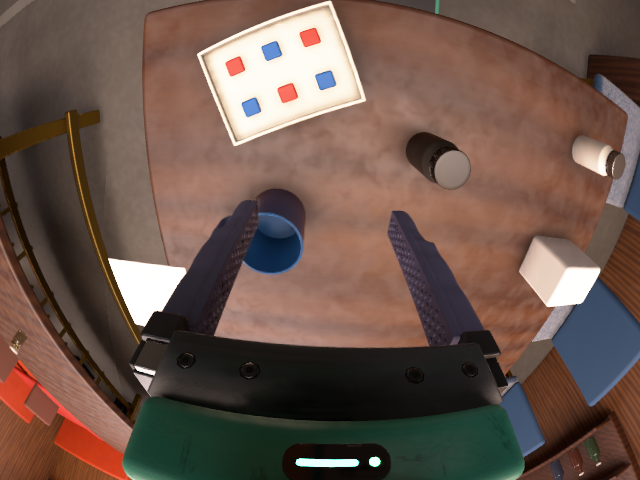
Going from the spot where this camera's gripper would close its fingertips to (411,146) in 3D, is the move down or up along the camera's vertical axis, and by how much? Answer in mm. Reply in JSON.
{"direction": "up", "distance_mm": 111}

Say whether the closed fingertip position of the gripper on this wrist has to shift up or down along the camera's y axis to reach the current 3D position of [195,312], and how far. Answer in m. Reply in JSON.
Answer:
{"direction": "down", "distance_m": 0.037}

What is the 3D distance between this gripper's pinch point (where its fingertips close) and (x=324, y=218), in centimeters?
25.8

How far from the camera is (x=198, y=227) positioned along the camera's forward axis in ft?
1.42

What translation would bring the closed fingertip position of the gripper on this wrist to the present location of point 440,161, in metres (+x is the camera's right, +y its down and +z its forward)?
(0.128, -0.071, 0.104)

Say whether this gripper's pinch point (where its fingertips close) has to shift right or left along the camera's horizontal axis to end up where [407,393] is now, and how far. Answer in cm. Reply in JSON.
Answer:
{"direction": "right", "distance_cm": 1.6}

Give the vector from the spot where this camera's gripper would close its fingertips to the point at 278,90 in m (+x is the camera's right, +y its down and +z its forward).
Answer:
(-0.054, -0.171, 0.138)

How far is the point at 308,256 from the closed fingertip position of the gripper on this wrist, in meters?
0.30

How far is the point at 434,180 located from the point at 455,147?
0.171ft

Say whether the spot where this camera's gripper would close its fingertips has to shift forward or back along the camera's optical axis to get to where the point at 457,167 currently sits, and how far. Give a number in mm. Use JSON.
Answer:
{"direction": "forward", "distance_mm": 107}

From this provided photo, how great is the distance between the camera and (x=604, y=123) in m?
0.30

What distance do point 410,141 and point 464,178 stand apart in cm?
10.4

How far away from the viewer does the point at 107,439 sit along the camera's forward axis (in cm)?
152.4

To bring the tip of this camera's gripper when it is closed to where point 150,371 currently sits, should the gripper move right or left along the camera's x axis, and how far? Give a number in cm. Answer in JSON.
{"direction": "left", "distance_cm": 4.7}

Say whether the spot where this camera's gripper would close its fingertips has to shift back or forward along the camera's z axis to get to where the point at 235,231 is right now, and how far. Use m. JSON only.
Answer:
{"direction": "back", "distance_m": 0.040}

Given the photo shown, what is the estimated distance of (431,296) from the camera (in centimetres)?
10.0

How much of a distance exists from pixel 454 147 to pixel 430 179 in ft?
0.16

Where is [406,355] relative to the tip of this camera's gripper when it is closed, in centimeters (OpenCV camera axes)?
(1.8, 4.2, -10.7)

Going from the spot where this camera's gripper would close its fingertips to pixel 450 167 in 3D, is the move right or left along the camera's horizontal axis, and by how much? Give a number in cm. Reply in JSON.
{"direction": "right", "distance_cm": 14.1}

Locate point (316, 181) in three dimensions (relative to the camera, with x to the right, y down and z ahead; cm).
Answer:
(-0.5, -8.5, 39.5)
